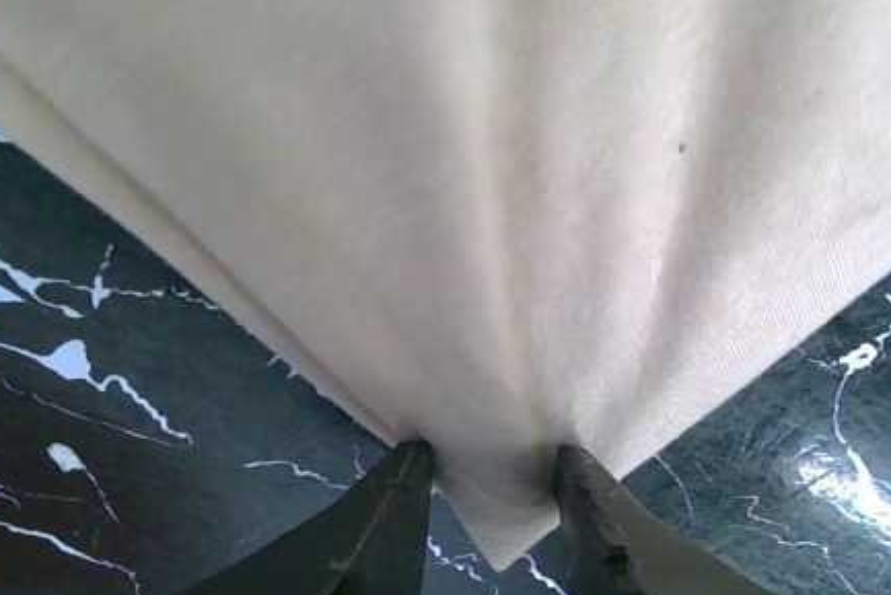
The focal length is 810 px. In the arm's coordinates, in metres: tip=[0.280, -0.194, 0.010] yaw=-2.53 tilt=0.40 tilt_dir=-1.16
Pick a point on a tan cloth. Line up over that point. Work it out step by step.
Tan cloth: at (519, 173)
Going straight down, the gripper lands at: (490, 467)
Offset right in the image ≈ 0.005 m
Offset up in the image ≈ 0.055 m
Image right, in the arm's axes = (cos(yaw), sin(yaw)) = (cos(-2.53), sin(-2.53)) = (-0.819, -0.574)
Image up, in the arm's axes = (-sin(yaw), cos(yaw)) = (0.574, -0.819)
Move = offset right × image right + offset up × image up = 0.005 × (-0.819, -0.574) + 0.055 × (0.574, -0.819) = (0.027, -0.048) m
Goal = tip + move = (0.280, -0.194) + (0.027, -0.048) = (0.307, -0.242) m
Distance to move = √(0.027² + (-0.048)²) = 0.055 m
Lined up before moving (within 0.02 m)? 0.055 ≥ 0.02, so no
